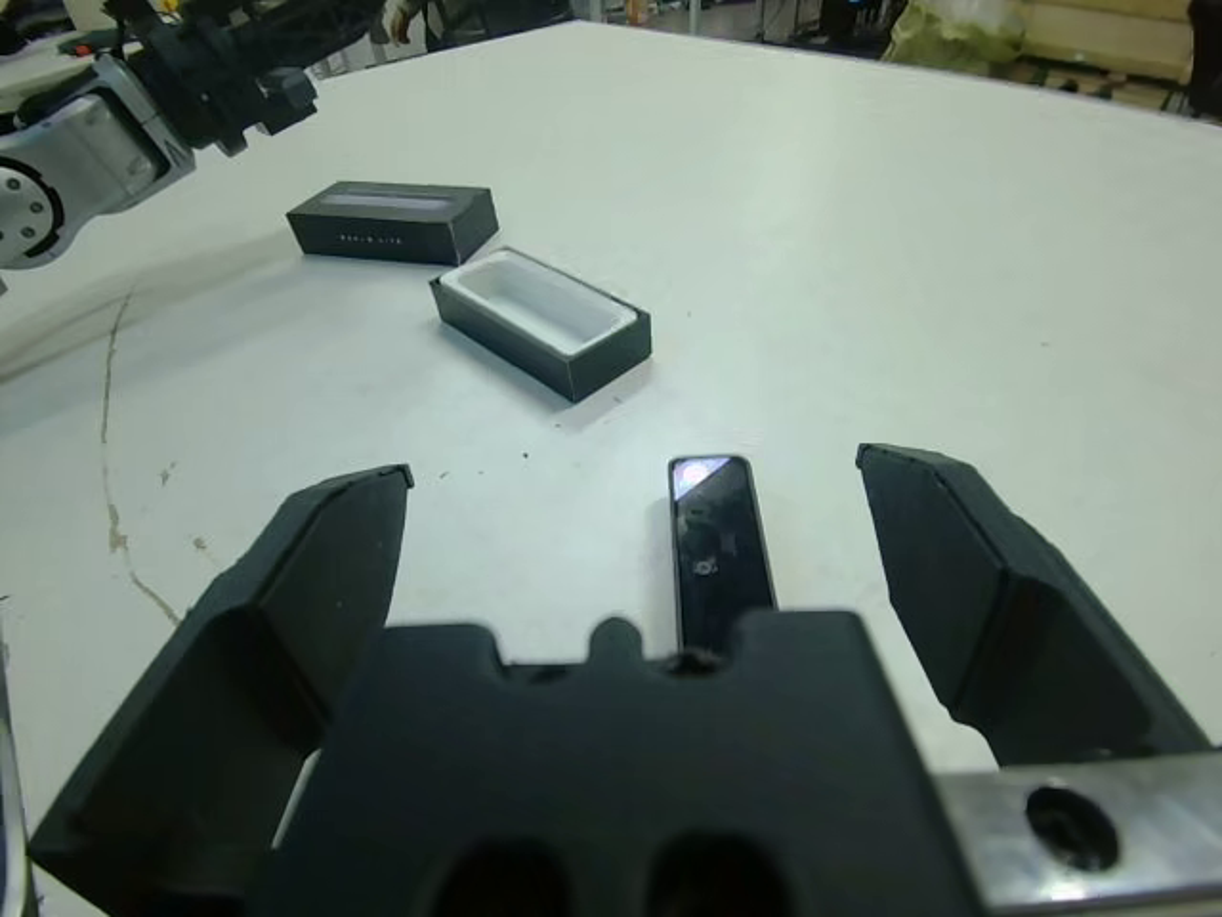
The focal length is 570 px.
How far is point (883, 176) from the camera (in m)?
0.379
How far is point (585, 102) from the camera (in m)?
0.546
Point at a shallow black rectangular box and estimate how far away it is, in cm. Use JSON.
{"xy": [434, 224], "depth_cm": 31.4}
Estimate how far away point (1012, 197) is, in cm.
34.7
